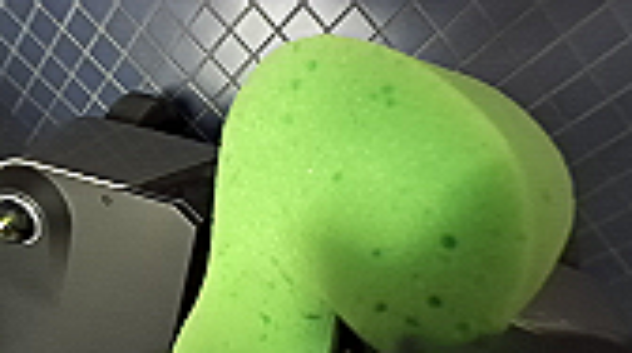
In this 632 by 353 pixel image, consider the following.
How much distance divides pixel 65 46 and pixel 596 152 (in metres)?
0.835

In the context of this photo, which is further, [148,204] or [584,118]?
[584,118]

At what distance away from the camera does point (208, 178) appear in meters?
0.361

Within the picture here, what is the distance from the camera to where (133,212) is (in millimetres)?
307

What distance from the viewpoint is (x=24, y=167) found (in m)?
0.308

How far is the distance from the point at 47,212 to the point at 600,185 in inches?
27.17

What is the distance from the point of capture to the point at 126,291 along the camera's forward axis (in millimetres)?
340

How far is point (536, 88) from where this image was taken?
1.441 feet

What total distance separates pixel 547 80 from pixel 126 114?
0.586 meters

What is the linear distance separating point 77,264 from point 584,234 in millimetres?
685

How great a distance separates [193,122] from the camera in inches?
22.02

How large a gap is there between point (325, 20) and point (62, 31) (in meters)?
0.439

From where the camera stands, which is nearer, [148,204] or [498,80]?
[148,204]

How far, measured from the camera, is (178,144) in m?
0.397

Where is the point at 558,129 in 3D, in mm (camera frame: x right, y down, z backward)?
(349, -69, -453)

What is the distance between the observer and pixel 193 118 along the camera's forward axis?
1.827 feet

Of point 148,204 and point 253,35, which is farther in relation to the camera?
point 253,35

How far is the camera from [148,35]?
20.31 inches

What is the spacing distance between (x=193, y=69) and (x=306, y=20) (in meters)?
0.197

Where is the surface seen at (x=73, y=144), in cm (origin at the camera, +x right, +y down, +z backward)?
(-25.0, -3.7, -34.9)

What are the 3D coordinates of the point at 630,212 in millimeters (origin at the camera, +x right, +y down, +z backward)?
(473, 48, -477)
